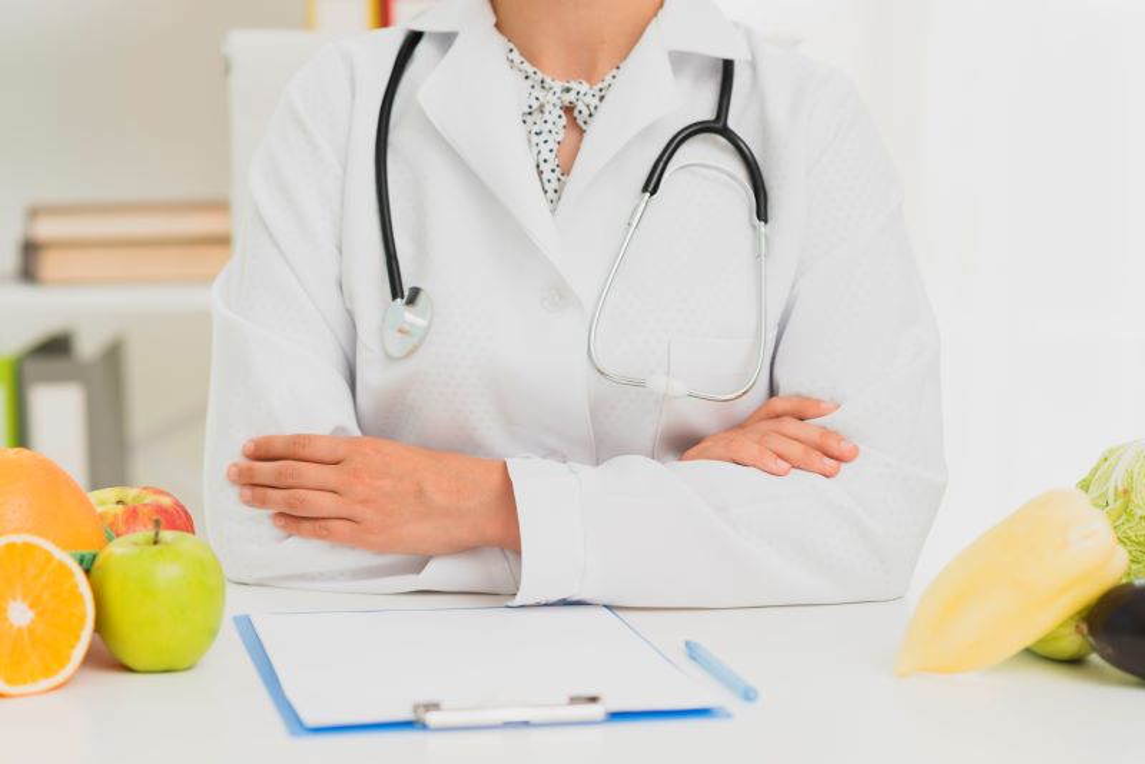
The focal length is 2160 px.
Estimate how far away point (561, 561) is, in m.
1.314
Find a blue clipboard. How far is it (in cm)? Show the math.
Pixel: (411, 726)
Edges: (265, 687), (729, 717)
Span in pixels = sqrt((729 - 265)^2 + (717 - 687)^2) = 465 px
Actual span ≈ 24.7 cm
Depth = focal length * actual span / span in pixels = 2160 * 24.7 / 465 = 114.7 cm
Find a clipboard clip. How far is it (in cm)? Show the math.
Pixel: (510, 714)
Edges: (414, 717), (607, 711)
Span in pixels = sqrt((607 - 414)^2 + (717 - 711)^2) = 193 px
Actual span ≈ 9.5 cm
Depth = focal length * actual span / span in pixels = 2160 * 9.5 / 193 = 106.3 cm
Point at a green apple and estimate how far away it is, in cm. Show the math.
Pixel: (158, 600)
Edges: (152, 531), (163, 670)
Span in pixels = sqrt((163 - 152)^2 + (670 - 531)^2) = 139 px
Actual span ≈ 7.2 cm
Depth = focal length * actual span / span in pixels = 2160 * 7.2 / 139 = 111.9 cm
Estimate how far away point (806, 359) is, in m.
1.482
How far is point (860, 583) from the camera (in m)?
1.376
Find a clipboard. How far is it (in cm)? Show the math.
Pixel: (467, 704)
Edges: (252, 661), (724, 708)
Span in pixels = sqrt((724 - 252)^2 + (708 - 661)^2) = 474 px
Actual span ≈ 24.7 cm
Depth = focal length * actual span / span in pixels = 2160 * 24.7 / 474 = 112.6 cm
